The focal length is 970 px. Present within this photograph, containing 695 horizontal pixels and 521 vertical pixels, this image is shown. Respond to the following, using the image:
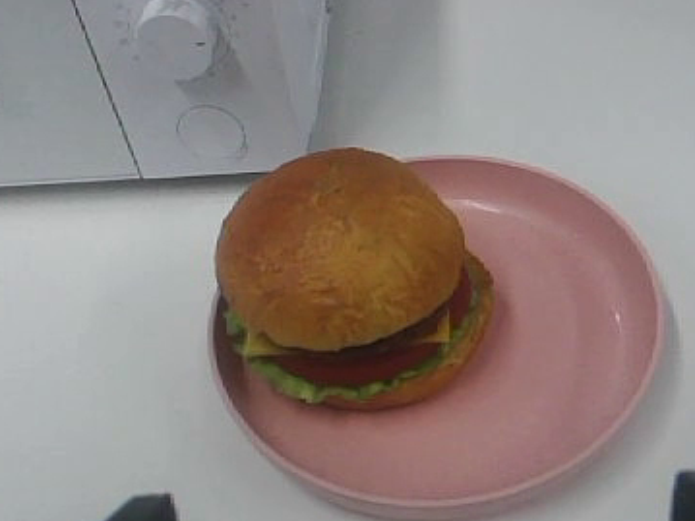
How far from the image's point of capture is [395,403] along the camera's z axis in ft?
1.05

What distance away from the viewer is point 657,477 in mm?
301

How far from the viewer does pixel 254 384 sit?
1.126 feet

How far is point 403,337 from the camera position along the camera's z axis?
311 millimetres
